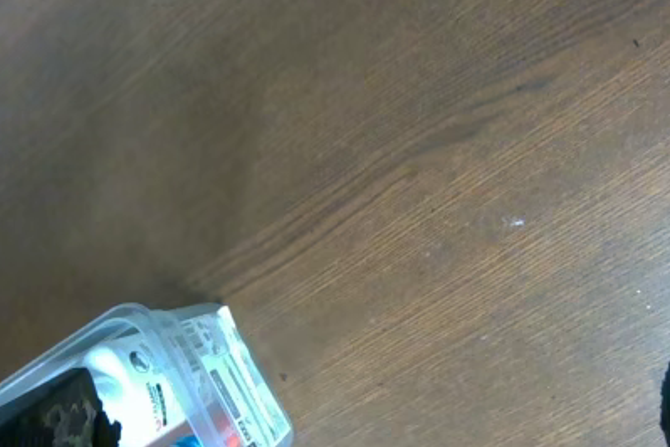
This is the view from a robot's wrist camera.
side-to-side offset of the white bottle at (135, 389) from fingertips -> 4.7 inches left, more or less.
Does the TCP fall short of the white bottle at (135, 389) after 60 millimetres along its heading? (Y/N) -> Y
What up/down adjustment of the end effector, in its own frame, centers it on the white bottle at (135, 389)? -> Shift 5.5 inches down.
